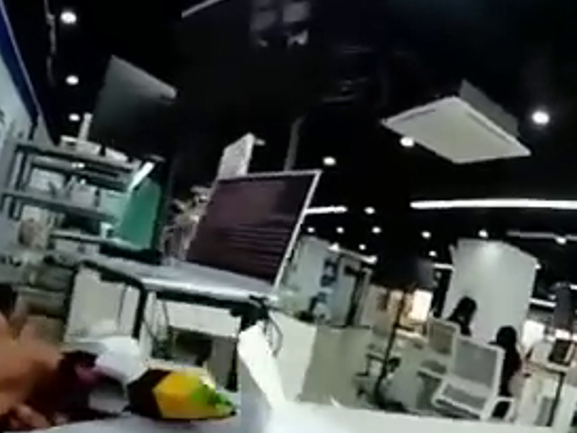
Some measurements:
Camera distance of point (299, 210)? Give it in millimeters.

800 millimeters

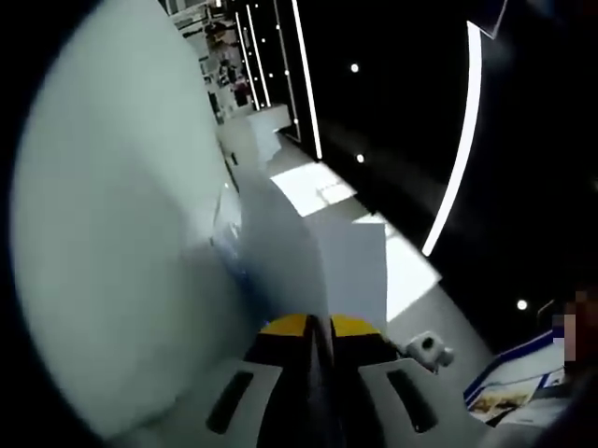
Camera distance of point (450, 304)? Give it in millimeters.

2093 millimeters

